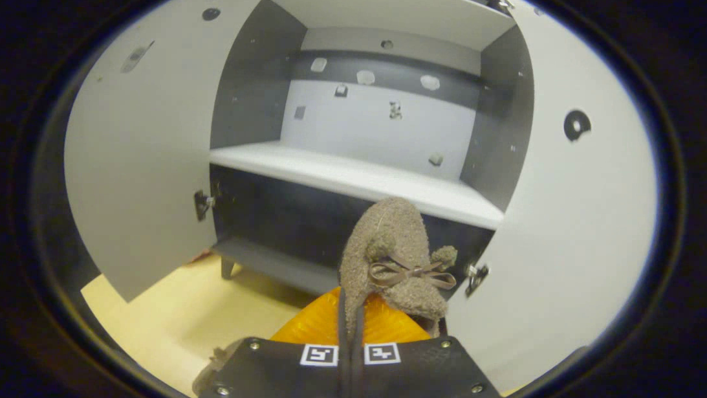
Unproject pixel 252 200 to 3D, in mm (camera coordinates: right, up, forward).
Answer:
(-236, -4, 445)

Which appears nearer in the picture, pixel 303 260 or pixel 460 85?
pixel 303 260

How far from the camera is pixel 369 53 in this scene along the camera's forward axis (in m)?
0.404

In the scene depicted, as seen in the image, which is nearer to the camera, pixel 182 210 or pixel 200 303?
pixel 182 210

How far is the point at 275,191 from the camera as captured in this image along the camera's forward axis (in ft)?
1.677

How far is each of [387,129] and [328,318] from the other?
475 mm

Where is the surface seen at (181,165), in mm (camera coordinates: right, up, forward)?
(-247, 56, 220)

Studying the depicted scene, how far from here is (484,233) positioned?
261 mm

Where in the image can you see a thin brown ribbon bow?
(394, 261)

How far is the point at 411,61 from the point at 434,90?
4.18 inches

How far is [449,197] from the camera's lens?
28.1cm

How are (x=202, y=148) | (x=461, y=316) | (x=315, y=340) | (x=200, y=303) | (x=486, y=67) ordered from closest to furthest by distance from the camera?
(x=315, y=340) < (x=461, y=316) < (x=202, y=148) < (x=200, y=303) < (x=486, y=67)

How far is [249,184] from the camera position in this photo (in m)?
0.419

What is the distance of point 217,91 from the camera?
240mm

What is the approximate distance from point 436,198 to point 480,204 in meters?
0.082

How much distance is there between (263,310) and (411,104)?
24.07 inches

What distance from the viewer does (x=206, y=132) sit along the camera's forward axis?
0.823ft

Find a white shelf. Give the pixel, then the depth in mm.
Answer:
[347,176], 290 mm

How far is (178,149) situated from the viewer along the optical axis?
0.674ft
